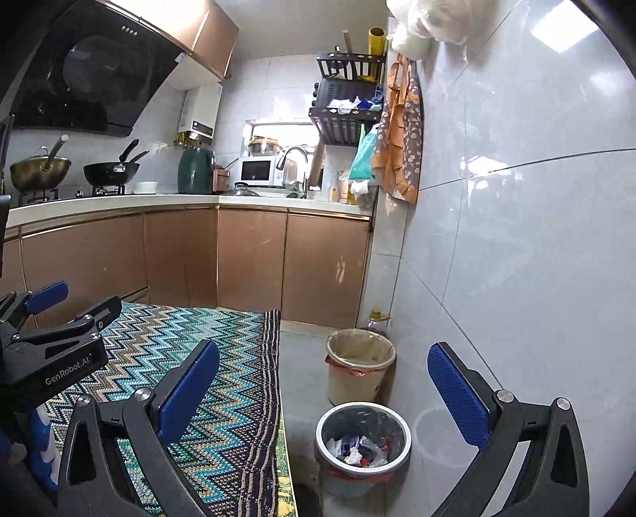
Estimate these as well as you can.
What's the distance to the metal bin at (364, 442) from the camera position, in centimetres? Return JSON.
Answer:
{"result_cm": 59.0}
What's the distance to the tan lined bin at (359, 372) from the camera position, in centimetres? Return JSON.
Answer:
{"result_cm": 79.4}
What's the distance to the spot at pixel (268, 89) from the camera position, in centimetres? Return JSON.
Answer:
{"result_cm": 165.9}
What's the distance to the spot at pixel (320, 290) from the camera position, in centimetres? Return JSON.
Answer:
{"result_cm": 139.6}
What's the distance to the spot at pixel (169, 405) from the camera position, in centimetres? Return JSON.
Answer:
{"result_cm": 6.1}
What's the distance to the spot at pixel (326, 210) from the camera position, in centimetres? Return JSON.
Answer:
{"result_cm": 127.5}
